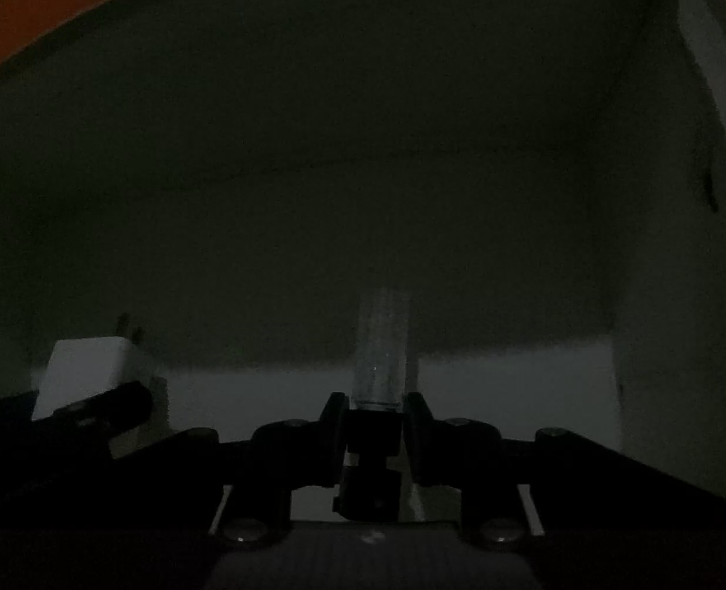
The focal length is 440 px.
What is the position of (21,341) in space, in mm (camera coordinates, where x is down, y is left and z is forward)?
(29, 234, 233)

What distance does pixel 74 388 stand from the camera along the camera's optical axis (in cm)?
17.1

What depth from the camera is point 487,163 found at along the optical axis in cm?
22.9

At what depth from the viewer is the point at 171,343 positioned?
0.781 feet

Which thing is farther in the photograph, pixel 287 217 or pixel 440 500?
pixel 287 217

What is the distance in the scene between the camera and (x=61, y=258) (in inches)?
10.28

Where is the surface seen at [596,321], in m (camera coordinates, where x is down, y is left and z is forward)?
(0.013, -0.121, 0.206)

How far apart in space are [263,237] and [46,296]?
17.4 centimetres

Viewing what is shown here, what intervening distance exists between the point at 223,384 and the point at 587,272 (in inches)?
8.07

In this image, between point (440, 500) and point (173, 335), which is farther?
point (173, 335)

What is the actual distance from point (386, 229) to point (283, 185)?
0.216 ft

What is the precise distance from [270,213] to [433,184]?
9.2 centimetres

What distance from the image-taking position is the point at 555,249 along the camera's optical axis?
21.6cm

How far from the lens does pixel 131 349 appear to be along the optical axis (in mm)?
193

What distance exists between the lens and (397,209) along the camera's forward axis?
0.23 m

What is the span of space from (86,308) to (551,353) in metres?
0.28

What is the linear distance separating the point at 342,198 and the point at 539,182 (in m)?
0.11

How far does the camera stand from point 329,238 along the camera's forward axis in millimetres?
235

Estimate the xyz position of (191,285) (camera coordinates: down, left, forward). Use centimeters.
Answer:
(-0.6, 10.0, 24.3)

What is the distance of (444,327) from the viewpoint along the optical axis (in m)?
0.22

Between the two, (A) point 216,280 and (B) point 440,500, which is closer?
(B) point 440,500
